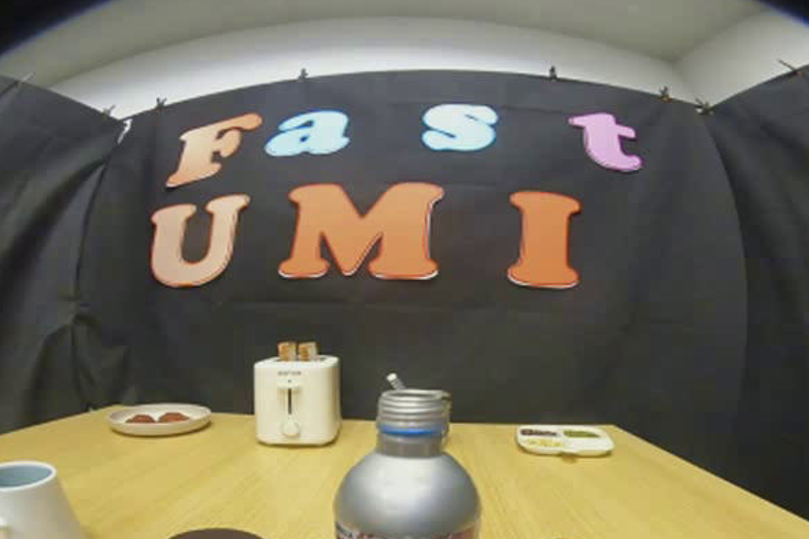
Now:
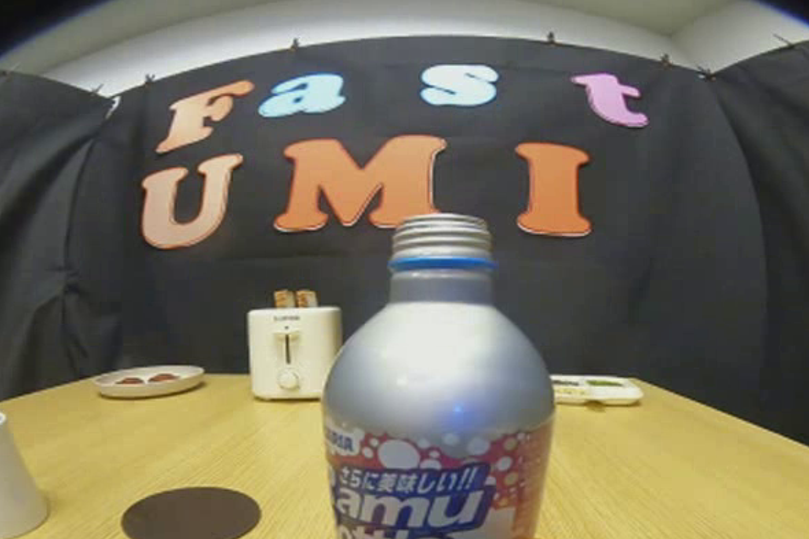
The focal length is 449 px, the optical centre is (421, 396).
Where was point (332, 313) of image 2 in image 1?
[331, 367]
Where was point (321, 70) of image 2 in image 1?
[327, 107]
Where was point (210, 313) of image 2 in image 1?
[216, 355]
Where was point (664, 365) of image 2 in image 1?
[644, 410]
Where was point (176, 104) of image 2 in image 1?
[186, 135]
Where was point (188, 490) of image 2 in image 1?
[209, 530]
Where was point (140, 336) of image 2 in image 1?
[147, 370]
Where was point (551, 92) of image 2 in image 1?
[549, 135]
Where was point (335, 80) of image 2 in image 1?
[340, 118]
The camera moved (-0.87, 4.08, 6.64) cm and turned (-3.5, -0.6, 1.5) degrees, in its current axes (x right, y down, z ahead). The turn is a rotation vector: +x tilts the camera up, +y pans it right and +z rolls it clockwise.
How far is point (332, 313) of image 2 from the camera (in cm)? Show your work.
Same point in image 1: (331, 367)
Lens distortion: too large to triangulate
Depth ≈ 64.1 cm
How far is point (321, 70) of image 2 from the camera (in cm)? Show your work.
Same point in image 1: (327, 107)
Lens distortion: too large to triangulate
Depth ≈ 78.1 cm
